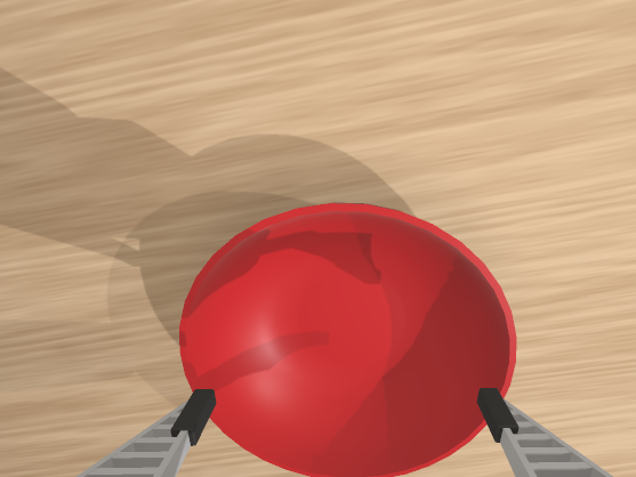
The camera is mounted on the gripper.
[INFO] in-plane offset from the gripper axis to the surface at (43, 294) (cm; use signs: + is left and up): [+17, +1]
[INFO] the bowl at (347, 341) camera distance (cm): 21
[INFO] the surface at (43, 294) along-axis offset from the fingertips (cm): 7
